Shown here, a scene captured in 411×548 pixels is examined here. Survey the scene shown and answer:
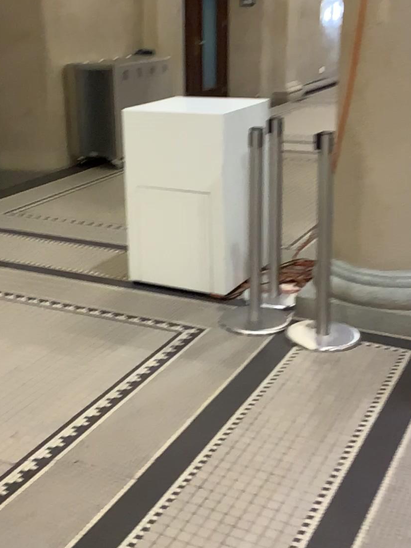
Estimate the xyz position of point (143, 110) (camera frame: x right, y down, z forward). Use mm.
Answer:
(-325, -868, 4149)

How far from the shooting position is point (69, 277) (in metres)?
4.47

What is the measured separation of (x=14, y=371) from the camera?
11.1 ft

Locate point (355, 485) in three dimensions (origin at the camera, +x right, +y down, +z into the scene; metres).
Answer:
(0.47, 0.67, 2.62)

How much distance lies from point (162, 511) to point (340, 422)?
82 cm

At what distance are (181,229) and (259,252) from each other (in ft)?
1.49

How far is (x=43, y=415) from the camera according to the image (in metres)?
3.03

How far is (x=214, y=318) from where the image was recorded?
394cm

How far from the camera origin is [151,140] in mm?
4180

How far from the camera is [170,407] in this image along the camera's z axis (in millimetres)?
3089

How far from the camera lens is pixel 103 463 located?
2730mm

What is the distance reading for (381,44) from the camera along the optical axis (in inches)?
136

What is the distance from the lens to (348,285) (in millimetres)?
3822

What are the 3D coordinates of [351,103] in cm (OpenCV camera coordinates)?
(66, -77, 357)
